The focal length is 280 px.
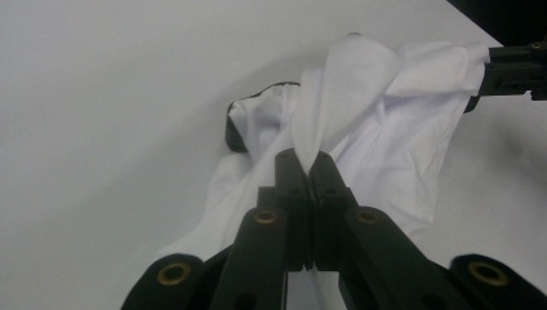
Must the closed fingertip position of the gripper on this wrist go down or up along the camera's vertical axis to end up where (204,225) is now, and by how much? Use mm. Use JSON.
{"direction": "down", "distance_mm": 33}

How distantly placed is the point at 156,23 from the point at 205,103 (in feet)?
0.281

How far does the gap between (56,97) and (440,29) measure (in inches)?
16.96

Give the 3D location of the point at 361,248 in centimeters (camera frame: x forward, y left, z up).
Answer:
(6.1, -1.9, -2.0)

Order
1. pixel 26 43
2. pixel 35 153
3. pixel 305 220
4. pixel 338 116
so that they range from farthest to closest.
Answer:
pixel 26 43 > pixel 35 153 > pixel 338 116 > pixel 305 220

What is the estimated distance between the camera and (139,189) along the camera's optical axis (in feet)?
0.552

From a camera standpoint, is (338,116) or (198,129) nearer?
(338,116)

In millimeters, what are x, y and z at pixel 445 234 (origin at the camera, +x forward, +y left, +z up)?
(226, -140, -64)

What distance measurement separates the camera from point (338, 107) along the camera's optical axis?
133mm

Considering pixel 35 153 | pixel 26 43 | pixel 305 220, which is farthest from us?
pixel 26 43

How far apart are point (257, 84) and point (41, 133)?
14.9cm

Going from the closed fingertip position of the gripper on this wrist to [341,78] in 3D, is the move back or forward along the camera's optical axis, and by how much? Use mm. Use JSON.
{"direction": "forward", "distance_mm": 28}

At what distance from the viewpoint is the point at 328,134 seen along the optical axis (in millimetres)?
126

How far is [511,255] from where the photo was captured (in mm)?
241

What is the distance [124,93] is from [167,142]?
48 mm

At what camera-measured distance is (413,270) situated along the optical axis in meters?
0.053

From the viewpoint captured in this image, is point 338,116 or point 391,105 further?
point 391,105

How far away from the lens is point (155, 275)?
5.8 centimetres

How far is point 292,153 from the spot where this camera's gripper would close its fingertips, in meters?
0.009

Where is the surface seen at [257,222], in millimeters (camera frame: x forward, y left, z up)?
(71, 4, -17)

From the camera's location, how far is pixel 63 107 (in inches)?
6.92

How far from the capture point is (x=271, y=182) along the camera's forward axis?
12.9cm

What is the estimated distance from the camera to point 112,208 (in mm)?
159

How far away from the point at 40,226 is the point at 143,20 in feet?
0.555

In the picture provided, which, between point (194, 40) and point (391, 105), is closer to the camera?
point (391, 105)

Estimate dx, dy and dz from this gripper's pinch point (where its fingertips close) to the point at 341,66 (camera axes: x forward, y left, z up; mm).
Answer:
(32, -26, 54)

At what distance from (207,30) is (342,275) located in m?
0.232
